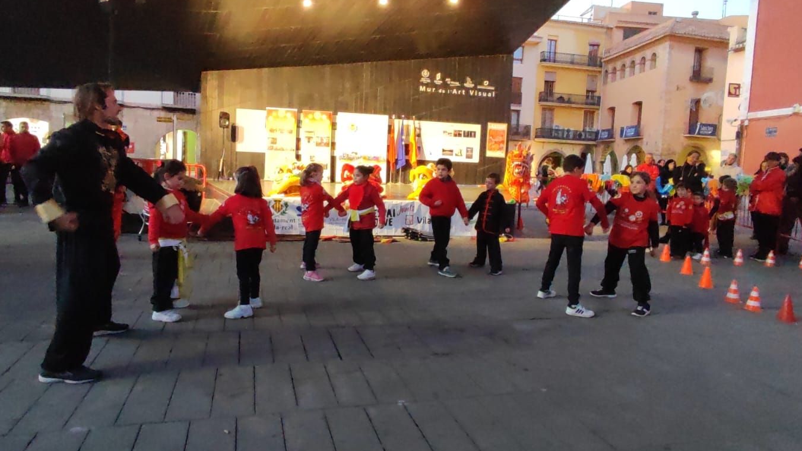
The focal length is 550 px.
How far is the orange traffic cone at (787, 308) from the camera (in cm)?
563.7
